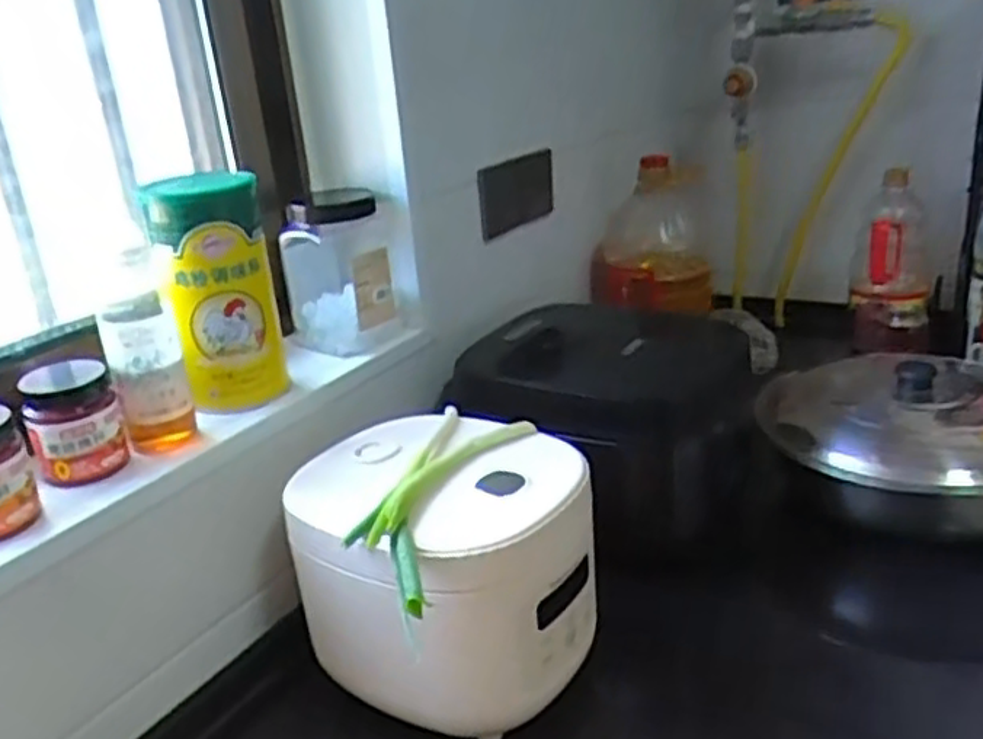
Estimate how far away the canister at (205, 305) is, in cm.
80.6
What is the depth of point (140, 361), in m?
0.717
